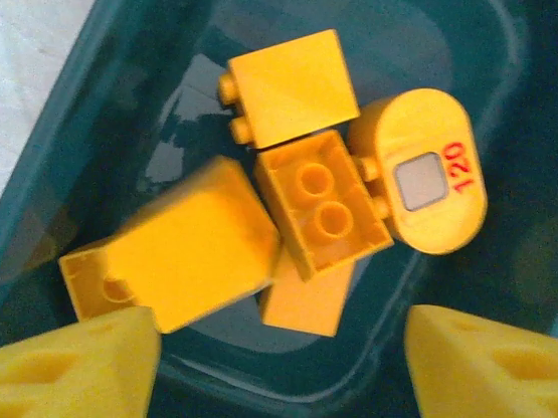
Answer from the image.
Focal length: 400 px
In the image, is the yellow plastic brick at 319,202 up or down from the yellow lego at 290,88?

down

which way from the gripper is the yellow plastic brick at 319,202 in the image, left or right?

right

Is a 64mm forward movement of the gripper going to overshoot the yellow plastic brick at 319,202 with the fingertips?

Yes.

